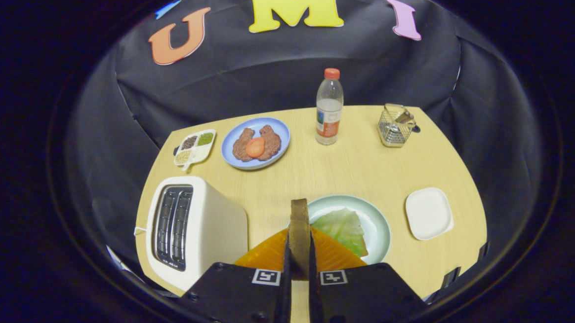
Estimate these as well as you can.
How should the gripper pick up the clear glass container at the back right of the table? Grip it gently but securely and keep it upright, since it looks like it could break if squeezed or dropped.
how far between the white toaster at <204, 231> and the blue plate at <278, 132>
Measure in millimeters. 388 mm.
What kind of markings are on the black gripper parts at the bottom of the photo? They carry small square markers with a black and white pattern.
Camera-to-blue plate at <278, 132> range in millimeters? 481 mm.
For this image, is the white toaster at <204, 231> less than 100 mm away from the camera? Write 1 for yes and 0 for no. 0
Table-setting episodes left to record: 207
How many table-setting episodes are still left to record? There are 207 episodes left to record.
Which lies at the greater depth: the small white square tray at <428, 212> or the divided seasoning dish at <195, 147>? The divided seasoning dish.
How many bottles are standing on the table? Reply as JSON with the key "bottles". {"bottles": 1}
